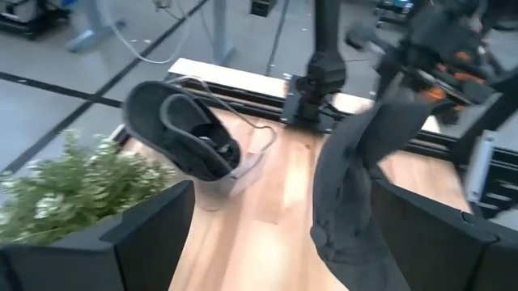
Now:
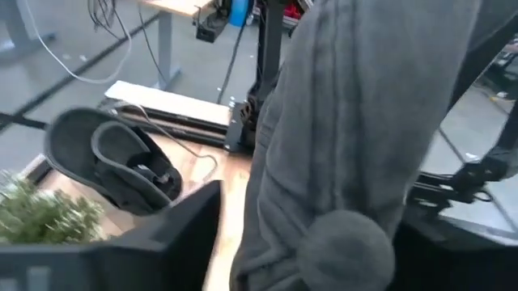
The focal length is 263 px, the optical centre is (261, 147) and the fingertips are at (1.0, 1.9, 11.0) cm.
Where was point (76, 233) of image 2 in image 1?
[152, 191]
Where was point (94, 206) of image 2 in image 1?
[166, 169]
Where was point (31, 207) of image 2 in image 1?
[118, 165]
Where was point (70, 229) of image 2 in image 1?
[147, 188]
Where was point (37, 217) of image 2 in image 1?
[123, 174]
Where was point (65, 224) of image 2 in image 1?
[144, 182]
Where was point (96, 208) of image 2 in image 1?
[168, 171]
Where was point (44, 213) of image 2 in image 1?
[128, 172]
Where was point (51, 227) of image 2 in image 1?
[133, 184]
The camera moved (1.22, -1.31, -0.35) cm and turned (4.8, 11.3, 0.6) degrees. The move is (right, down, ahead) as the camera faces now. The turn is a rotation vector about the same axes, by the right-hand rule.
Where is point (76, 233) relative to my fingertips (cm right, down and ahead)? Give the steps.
In image 1: (152, 191)
Lens distortion: small, but there's too little parallax to triangulate reliably
Depth by eye ≈ 26.3 cm
Right of the camera ≈ -18.7 cm
Down from the camera ≈ 8.7 cm
From the fingertips = (right, down, depth) - fingertips = (-18.7, 8.7, 26.3) - (1.0, 1.9, 11.0) = (-19.7, 6.8, 15.3) cm
Would the fingertips close on that exact spot? no
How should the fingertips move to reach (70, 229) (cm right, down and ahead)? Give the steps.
In image 1: (147, 188)
Lens distortion: small, but there's too little parallax to triangulate reliably
Depth by eye ≈ 25.8 cm
Right of the camera ≈ -19.0 cm
Down from the camera ≈ 8.2 cm
From the fingertips = (right, down, depth) - fingertips = (-19.0, 8.2, 25.8) - (1.0, 1.9, 11.0) = (-20.0, 6.3, 14.8) cm
Would the fingertips close on that exact spot? no
